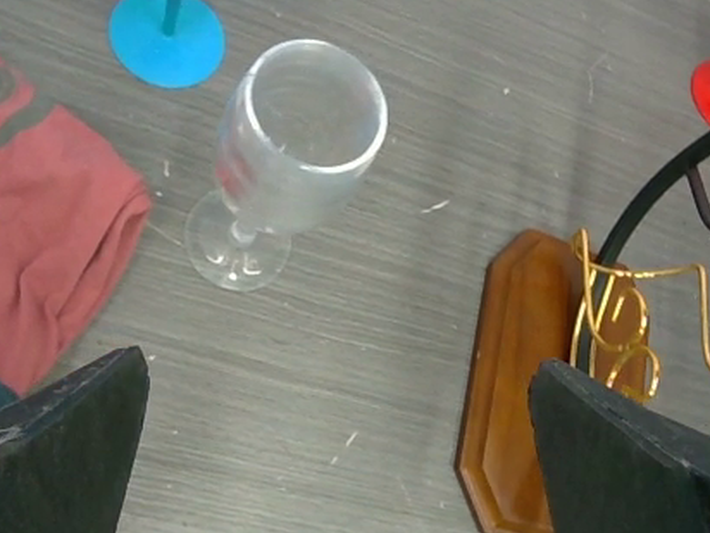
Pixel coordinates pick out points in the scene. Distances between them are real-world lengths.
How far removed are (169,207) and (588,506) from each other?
351mm

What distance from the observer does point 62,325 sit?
0.358 metres

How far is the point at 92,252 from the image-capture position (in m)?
0.351

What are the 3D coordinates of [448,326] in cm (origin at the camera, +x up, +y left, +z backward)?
(-4.2, -6.4, -46.2)

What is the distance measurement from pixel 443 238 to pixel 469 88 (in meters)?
0.126

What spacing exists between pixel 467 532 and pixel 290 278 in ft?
0.653

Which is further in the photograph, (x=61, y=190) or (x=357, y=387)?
(x=357, y=387)

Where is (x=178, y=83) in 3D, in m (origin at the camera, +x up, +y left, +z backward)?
(0.118, 0.114, -0.439)

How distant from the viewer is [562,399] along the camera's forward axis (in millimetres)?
127

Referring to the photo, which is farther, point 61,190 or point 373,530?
point 373,530

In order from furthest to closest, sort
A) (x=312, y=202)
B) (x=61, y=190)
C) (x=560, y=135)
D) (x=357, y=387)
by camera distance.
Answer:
(x=560, y=135)
(x=357, y=387)
(x=61, y=190)
(x=312, y=202)

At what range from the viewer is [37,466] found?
9.5cm

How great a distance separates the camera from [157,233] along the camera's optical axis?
412 mm

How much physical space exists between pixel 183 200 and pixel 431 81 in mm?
211

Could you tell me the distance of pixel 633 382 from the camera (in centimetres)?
48.4

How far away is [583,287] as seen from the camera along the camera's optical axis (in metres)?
0.463

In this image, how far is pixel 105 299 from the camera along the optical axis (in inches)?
15.37

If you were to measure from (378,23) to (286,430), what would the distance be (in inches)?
11.97

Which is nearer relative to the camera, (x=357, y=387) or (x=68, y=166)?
(x=68, y=166)

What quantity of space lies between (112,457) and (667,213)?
0.534 metres

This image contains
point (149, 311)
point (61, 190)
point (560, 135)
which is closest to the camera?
point (61, 190)

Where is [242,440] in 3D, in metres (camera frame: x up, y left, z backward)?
(-0.103, 0.067, -0.396)

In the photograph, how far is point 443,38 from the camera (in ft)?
1.724
